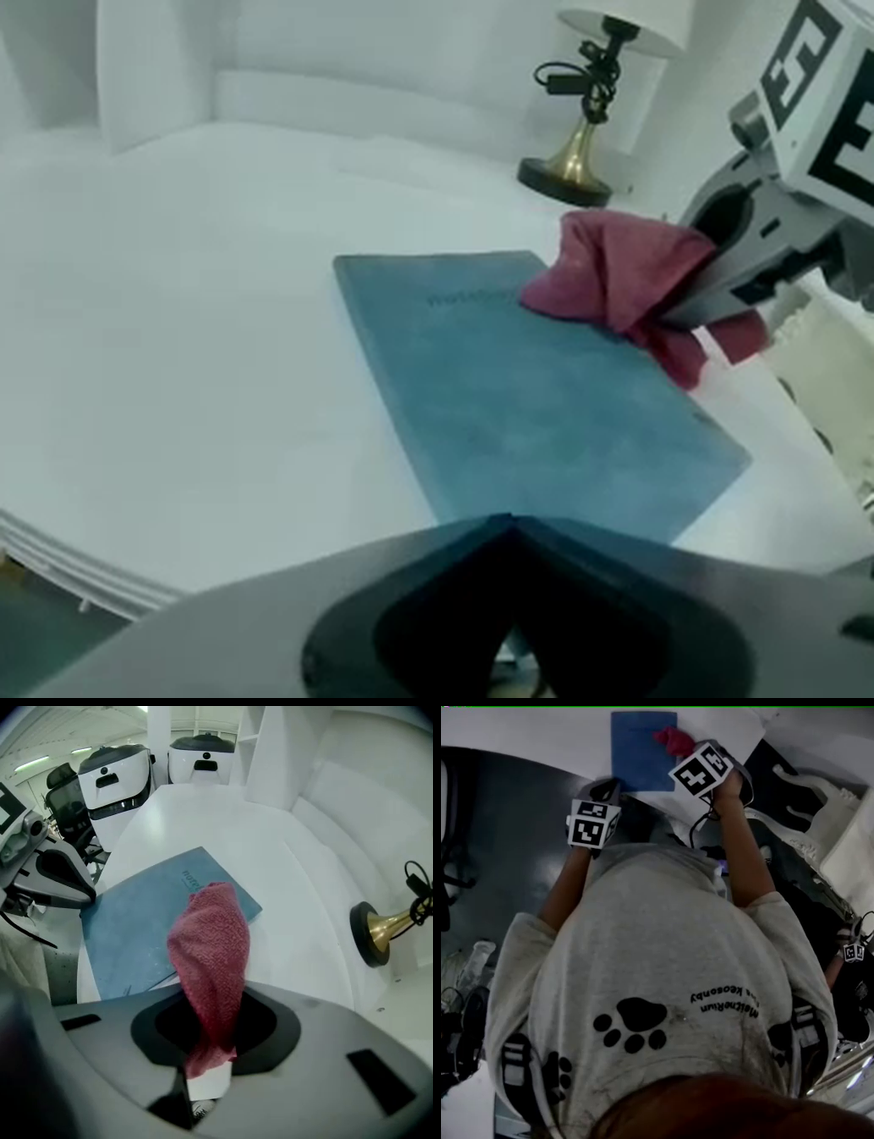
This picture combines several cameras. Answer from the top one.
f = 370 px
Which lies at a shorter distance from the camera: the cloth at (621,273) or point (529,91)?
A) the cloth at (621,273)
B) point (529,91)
A
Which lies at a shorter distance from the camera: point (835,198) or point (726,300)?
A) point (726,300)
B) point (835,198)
B
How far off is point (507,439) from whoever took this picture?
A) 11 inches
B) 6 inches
B
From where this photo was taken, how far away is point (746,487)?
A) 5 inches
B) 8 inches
A
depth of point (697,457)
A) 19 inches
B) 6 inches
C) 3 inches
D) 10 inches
B
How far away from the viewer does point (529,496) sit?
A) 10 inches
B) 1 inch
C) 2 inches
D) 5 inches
D
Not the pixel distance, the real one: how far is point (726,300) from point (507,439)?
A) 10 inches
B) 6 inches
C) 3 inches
B
